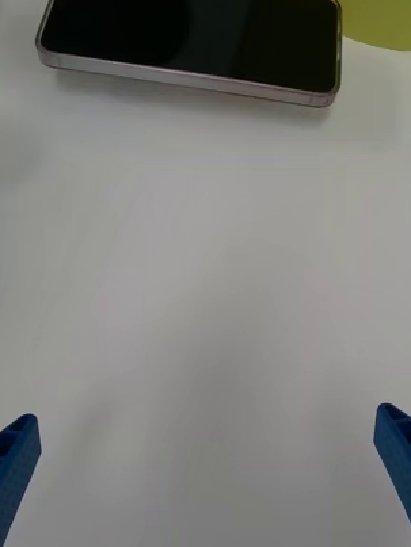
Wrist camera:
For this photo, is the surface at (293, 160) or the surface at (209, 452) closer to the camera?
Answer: The surface at (209, 452).
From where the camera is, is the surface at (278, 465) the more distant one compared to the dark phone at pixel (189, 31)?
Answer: Nope.
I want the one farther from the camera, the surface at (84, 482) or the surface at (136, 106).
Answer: The surface at (136, 106).
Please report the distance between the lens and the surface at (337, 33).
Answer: 294 millimetres.
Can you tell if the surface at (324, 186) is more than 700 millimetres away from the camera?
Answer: Nope.
